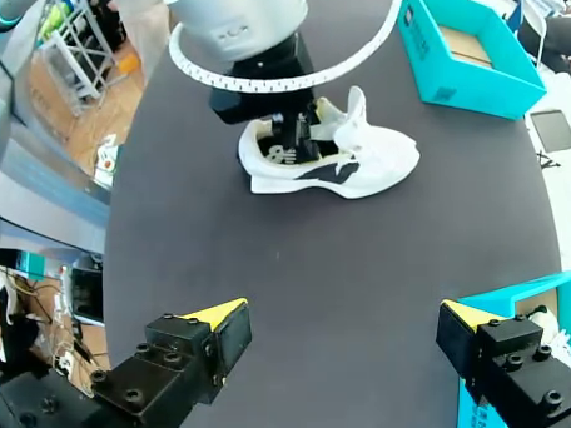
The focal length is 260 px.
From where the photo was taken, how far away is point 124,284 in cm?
40.7

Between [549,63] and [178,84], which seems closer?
[178,84]

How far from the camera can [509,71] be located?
0.435 m

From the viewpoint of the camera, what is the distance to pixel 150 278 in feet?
1.339

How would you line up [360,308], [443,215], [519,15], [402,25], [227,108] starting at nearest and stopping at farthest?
[227,108] → [360,308] → [443,215] → [402,25] → [519,15]

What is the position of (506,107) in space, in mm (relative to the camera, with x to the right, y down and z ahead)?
(499, -258, 415)

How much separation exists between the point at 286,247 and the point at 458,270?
0.979ft

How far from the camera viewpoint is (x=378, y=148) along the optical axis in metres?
0.361

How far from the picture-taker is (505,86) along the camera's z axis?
1.175ft

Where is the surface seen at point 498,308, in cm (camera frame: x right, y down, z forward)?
(27.4, 13.2, 24.8)

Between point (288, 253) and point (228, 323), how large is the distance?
0.312 metres

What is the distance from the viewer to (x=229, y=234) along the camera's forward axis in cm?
42.0

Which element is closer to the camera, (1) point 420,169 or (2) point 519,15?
(1) point 420,169

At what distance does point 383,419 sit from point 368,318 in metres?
0.190

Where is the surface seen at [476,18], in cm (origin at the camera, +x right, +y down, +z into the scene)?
(53.4, -61.2, 47.3)

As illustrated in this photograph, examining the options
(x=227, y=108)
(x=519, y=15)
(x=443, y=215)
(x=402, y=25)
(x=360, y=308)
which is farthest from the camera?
(x=519, y=15)

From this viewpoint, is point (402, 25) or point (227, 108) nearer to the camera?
point (227, 108)

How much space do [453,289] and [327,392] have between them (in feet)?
0.892

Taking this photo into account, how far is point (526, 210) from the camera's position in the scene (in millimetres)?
389

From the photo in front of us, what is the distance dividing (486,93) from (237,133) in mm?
525

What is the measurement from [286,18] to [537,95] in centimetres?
60.6

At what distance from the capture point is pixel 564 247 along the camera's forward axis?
3.453 ft

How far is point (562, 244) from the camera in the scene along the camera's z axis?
41.69 inches
